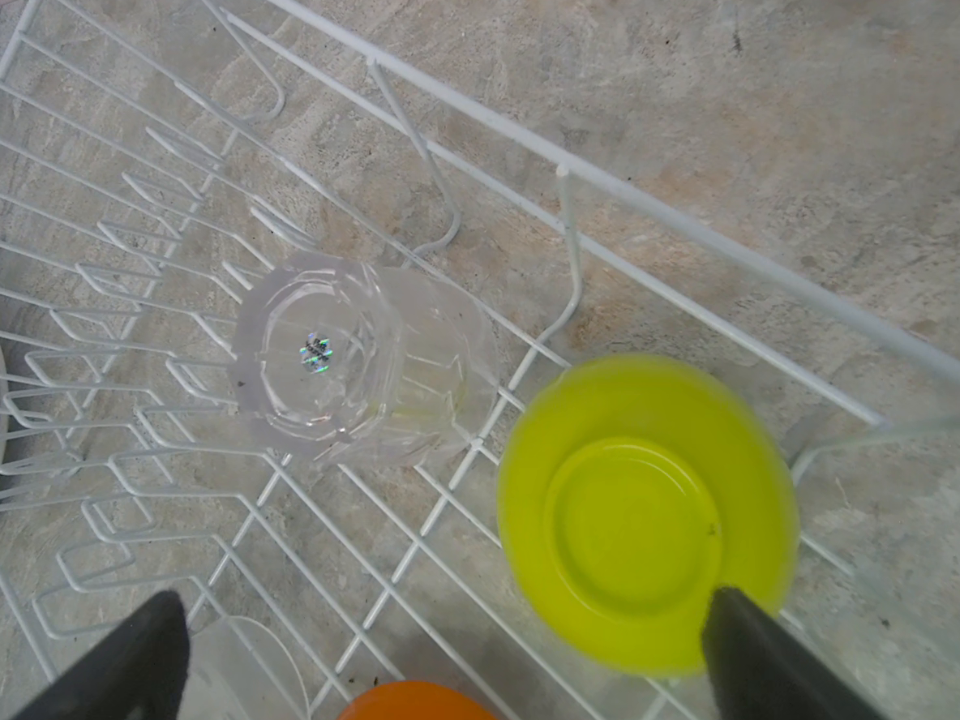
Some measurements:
To avoid the lime-green bowl at column 647, row 501, the gripper should sidestep left.
For the dish rack at column 139, row 177 to get to the lime-green bowl at column 647, row 501, it must be dragged across the image to the right.
toward the dish rack at column 139, row 177, the camera-relative depth direction for the lime-green bowl at column 647, row 501: farther
the on-screen vertical direction for getting the lime-green bowl at column 647, row 501 to the dish rack at column 139, row 177 is up
